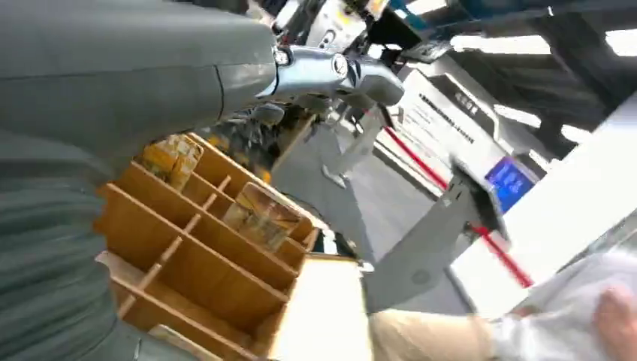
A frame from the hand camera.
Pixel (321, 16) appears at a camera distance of 167.6cm.
